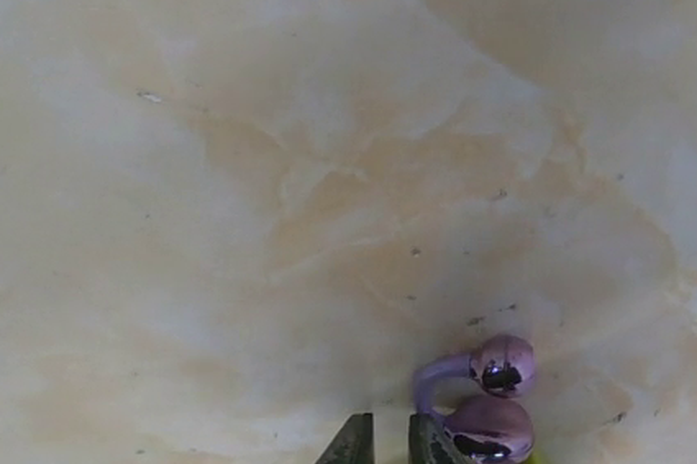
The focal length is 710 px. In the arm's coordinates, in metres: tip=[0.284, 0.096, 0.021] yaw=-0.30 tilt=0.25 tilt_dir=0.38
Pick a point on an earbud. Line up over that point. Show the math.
Earbud: at (489, 428)
Spot straight below the gripper: (385, 404)
Error right in the image ≈ 0.022 m
Error up in the image ≈ -0.004 m
Image right, in the arm's axes = (cos(yaw), sin(yaw)) = (cos(-0.30), sin(-0.30)) = (0.955, -0.296)
Image up, in the arm's axes = (-sin(yaw), cos(yaw)) = (0.296, 0.955)
Move = error right · image right + error up · image up = 0.022 · (0.955, -0.296) + (-0.004) · (0.296, 0.955) = (0.020, -0.010) m
Goal = tip + move = (0.284, 0.096) + (0.020, -0.010) = (0.304, 0.086) m
Distance to move = √(0.020² + (-0.010)²) = 0.022 m
Lined up to begin with (within 0.02 m)? 0.022 ≥ 0.02, so no
